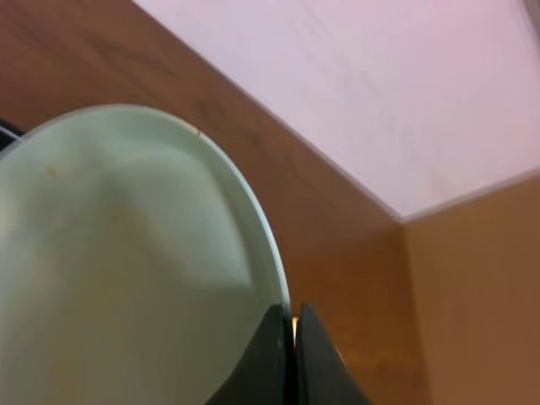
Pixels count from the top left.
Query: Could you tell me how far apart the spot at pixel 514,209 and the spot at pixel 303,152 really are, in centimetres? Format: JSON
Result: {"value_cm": 43.6}
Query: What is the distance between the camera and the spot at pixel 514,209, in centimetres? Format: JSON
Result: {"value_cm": 69.2}
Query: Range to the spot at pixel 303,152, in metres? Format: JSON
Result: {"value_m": 0.655}
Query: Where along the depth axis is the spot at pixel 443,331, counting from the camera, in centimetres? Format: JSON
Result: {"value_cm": 68.8}
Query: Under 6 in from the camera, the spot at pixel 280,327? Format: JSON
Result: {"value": true}
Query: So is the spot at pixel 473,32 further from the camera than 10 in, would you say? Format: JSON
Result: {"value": true}
